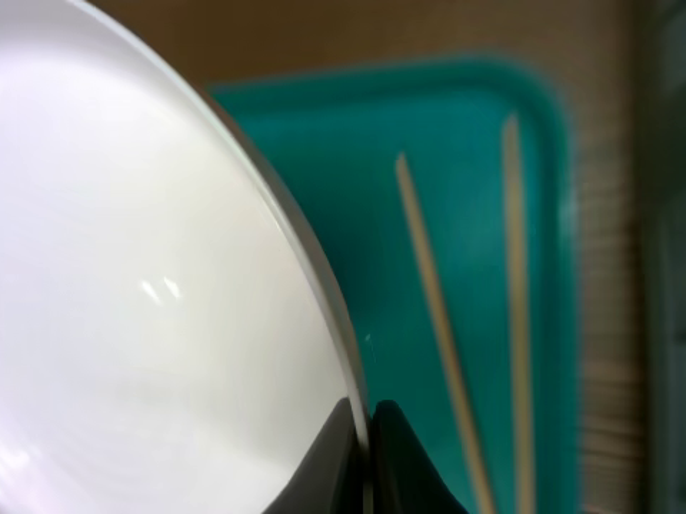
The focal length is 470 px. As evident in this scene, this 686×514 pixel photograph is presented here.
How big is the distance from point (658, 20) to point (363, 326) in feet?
0.688

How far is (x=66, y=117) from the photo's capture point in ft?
0.375

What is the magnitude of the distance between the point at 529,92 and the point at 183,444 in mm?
222

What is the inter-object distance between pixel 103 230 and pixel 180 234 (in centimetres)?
2.3

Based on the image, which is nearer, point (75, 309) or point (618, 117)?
point (75, 309)

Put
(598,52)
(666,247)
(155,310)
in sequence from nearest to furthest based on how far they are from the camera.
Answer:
(155,310)
(666,247)
(598,52)

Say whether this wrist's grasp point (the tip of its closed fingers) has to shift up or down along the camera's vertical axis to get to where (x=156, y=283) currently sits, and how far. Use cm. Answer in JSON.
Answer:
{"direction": "up", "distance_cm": 2.8}

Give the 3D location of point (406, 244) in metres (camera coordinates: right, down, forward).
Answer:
(0.035, -0.007, 0.249)

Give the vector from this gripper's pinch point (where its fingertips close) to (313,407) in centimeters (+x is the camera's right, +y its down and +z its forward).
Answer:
(-1.1, 0.1, 1.4)

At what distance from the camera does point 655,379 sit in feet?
0.661

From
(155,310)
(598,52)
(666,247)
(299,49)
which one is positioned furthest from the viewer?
(299,49)

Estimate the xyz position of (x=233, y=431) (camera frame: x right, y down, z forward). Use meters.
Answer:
(-0.028, 0.045, 0.119)

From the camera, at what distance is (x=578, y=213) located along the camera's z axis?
220 millimetres

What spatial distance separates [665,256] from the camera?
0.665 ft

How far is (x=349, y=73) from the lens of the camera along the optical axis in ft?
0.890

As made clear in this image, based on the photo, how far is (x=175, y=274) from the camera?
0.117m

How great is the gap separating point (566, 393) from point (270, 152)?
20.9 centimetres

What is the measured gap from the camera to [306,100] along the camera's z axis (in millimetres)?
275

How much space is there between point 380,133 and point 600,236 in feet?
0.414

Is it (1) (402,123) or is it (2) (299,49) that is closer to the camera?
(1) (402,123)

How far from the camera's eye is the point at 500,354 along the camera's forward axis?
0.227 metres

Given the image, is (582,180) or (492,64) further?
(492,64)

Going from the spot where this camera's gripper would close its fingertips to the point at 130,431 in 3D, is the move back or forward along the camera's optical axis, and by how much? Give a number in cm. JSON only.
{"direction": "forward", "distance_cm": 3.9}

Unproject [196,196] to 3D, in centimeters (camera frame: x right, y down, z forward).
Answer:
(-3.4, -1.4, 11.0)

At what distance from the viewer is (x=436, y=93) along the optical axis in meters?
0.249

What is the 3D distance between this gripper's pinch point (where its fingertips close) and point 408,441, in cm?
2.3

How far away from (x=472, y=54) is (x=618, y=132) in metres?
0.085
